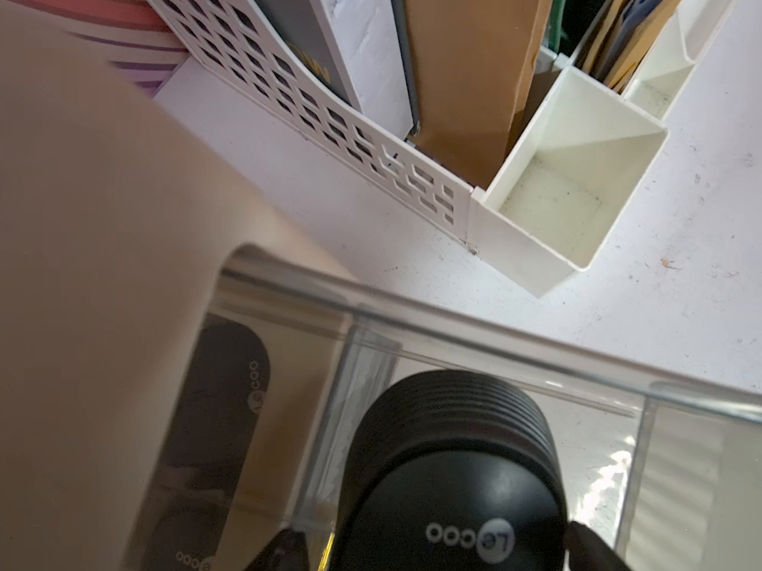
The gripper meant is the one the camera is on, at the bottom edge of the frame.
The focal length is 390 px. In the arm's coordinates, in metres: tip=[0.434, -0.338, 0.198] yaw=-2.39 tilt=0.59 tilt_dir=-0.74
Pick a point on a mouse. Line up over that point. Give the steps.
Mouse: pixel (452, 446)
Spot straight below the gripper: (431, 551)
Gap right in the picture ≈ 0.005 m
Gap up in the picture ≈ 0.026 m
Picture right, in the arm's axes = (cos(yaw), sin(yaw)) = (cos(-2.39), sin(-2.39)) = (-0.731, -0.683)
Picture up, in the arm's axes = (-sin(yaw), cos(yaw)) = (0.683, -0.731)
Move = gap right * picture right + gap up * picture up = 0.005 * (-0.731, -0.683) + 0.026 * (0.683, -0.731) = (0.014, -0.022) m
Target = tip + move = (0.434, -0.338) + (0.014, -0.022) = (0.448, -0.360) m
Distance to move = sqrt(0.014^2 + (-0.022)^2) = 0.026 m
Lined up before the move (within 0.02 m)? 0.026 >= 0.02, so no
